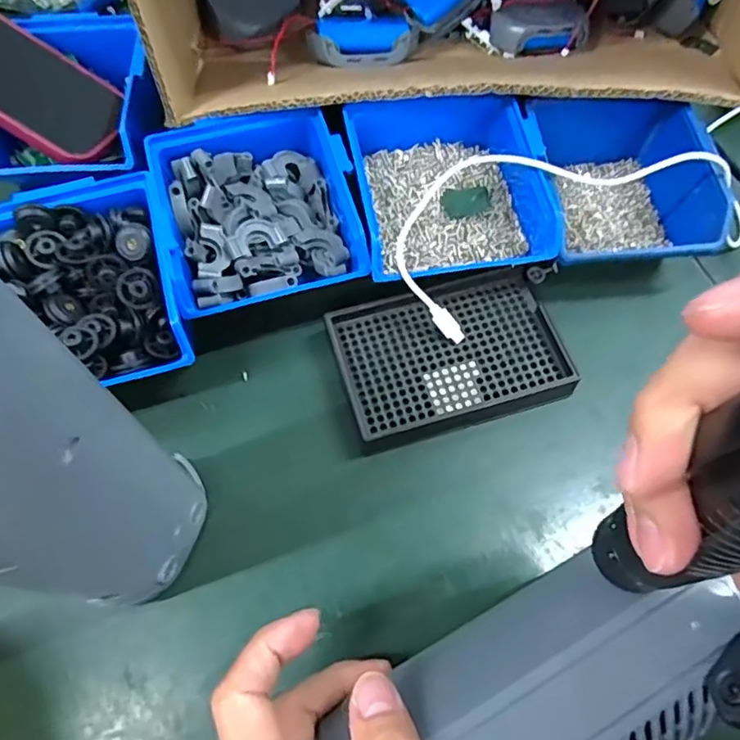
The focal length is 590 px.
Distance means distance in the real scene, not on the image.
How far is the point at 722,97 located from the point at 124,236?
391 mm

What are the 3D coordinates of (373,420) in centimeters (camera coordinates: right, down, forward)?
(0.2, 3.0, 34.8)

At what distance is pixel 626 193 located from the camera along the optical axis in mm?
432

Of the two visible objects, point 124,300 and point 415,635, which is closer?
point 415,635

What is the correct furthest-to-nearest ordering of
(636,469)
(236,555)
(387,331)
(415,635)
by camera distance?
(387,331) → (236,555) → (415,635) → (636,469)

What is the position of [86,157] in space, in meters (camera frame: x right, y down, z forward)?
(-0.193, -0.144, 0.404)

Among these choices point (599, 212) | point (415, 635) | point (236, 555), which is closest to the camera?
point (415, 635)

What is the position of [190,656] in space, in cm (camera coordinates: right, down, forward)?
(-9.4, 15.1, 31.2)

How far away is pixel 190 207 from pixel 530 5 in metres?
0.311

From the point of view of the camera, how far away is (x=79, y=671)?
0.307 m

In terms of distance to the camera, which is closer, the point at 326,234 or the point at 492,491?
the point at 492,491

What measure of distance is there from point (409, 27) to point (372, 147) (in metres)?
0.100

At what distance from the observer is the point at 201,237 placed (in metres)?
0.385

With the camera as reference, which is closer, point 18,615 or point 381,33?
point 18,615

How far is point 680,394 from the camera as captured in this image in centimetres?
14.3

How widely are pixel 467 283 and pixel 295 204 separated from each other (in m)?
0.127

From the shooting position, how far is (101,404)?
0.222m

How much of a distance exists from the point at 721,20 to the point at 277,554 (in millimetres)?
511

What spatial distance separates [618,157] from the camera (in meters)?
0.452

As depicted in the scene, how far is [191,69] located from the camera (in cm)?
41.8

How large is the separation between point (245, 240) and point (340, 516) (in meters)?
0.185

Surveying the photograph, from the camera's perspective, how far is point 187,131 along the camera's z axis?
1.278 feet

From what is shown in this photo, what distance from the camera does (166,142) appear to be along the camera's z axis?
1.264 ft
